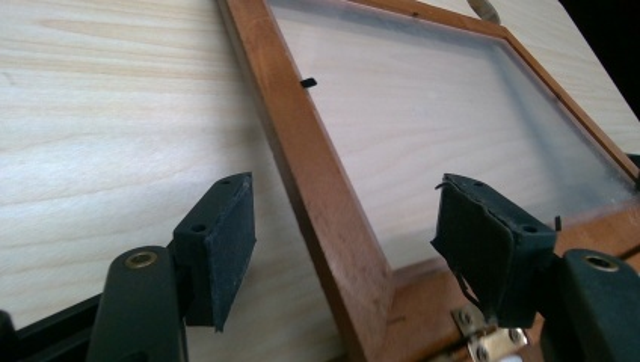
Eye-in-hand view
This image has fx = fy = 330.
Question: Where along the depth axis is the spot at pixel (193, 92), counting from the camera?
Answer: About 13.7cm from the camera.

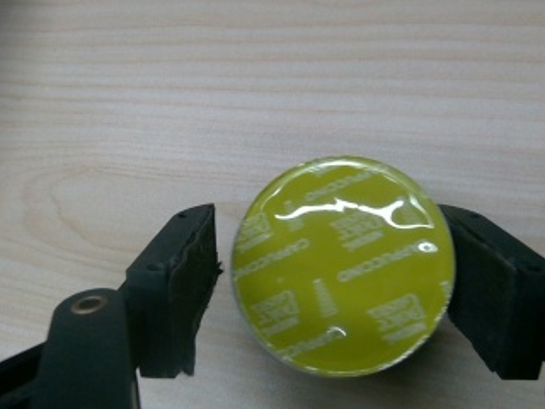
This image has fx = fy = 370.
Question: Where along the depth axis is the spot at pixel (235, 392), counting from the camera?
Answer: About 11.5cm from the camera.

